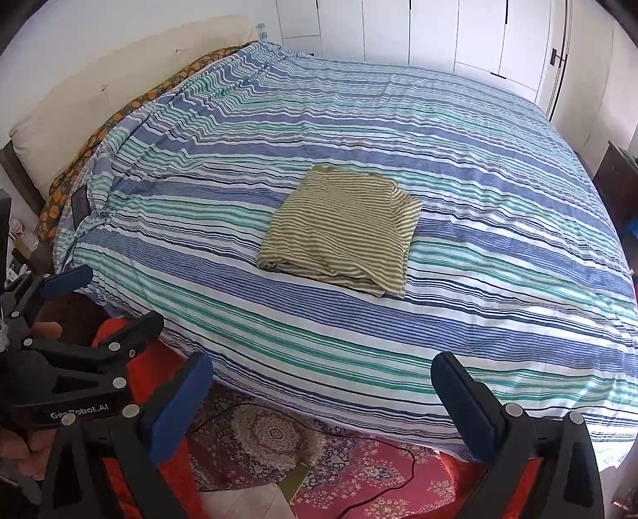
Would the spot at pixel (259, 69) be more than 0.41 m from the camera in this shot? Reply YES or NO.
YES
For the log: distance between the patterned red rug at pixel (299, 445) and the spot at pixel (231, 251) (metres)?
About 0.58 m
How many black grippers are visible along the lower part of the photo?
Two black grippers are visible.
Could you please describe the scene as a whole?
The scene is a bedroom in which a bed covered with blue, green and white stripes fills most of the view. A folded yellowish striped cloth rests on the bed, and white cabinet doors stand behind it. Black grippers and a patterned rug appear in the foreground.
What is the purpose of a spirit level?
A spirit level is used to check whether a surface is horizontal or vertical.
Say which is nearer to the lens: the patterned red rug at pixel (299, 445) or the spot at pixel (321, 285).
The spot at pixel (321, 285)
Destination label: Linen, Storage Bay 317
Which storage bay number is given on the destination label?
Storage Bay 317
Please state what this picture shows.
The picture shows a bed with a striped cover and a folded striped cloth lying on it, with black gripper jaws in the foreground.
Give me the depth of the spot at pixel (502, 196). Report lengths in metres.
About 0.47 m
